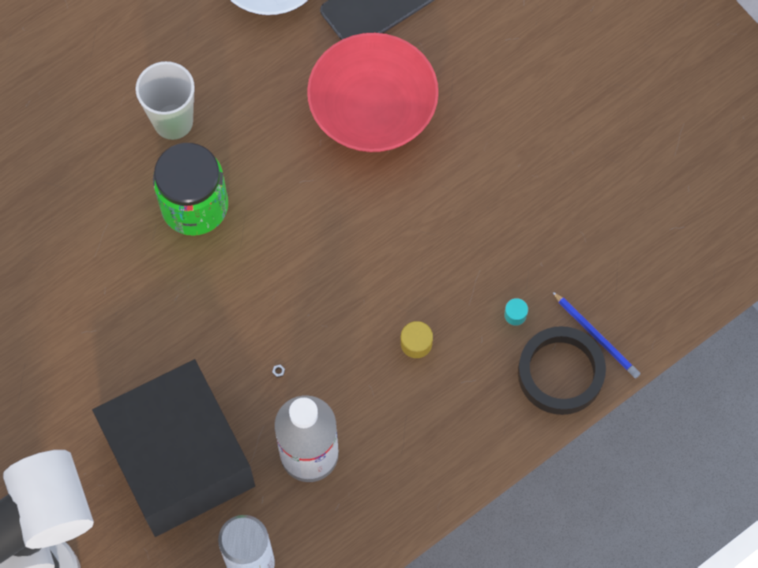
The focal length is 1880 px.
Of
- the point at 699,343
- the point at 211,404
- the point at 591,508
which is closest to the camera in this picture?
the point at 211,404

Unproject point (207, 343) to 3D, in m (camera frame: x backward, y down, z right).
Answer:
(-2.212, 0.070, -0.202)

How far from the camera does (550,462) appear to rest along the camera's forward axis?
2.85 m

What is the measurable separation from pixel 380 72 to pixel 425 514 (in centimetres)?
55.7

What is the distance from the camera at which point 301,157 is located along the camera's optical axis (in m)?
2.29

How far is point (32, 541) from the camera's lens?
1.83 m

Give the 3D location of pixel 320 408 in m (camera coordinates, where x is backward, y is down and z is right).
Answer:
(-2.036, 0.135, -0.063)

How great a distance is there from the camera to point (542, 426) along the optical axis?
7.143 ft

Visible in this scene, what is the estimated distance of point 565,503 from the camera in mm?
2824

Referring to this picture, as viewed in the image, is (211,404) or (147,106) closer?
(211,404)

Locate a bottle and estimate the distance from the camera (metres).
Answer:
(307, 438), 2.024 metres

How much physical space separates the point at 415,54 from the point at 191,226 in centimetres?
34.8

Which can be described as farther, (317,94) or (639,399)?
(639,399)

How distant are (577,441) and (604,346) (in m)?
0.68

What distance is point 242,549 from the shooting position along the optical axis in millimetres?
1993

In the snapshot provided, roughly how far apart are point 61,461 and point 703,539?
126.8 centimetres

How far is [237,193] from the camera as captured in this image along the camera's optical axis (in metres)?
2.28

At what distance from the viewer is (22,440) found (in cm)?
217.2

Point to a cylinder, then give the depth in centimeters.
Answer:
(416, 339), 218.4 centimeters
